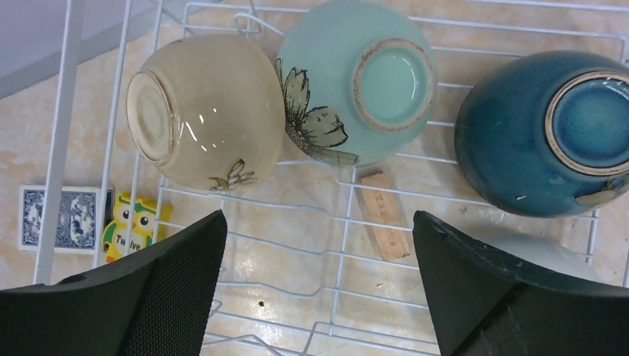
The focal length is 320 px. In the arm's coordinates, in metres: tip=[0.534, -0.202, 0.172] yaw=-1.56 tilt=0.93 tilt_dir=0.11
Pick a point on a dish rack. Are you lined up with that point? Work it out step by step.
Dish rack: at (337, 335)
Going straight down, the gripper lands at: (340, 208)
Offset right in the picture ≈ -0.003 m
Offset up in the picture ≈ -0.118 m
Picture right, in the arm's axes = (cos(yaw), sin(yaw)) = (cos(-1.56), sin(-1.56)) = (0.011, -1.000)
Picture up, in the arm's axes = (-sin(yaw), cos(yaw)) = (1.000, 0.011)
Move = offset right × picture right + offset up × picture up = -0.003 × (0.011, -1.000) + (-0.118) × (1.000, 0.011) = (-0.118, 0.002) m
Target = tip + move = (0.534, -0.202) + (-0.118, 0.002) = (0.416, -0.200) m
Distance to move = √((-0.118)² + 0.002²) = 0.118 m
Lined up (within 0.02 m)? 0.118 ≥ 0.02, so no
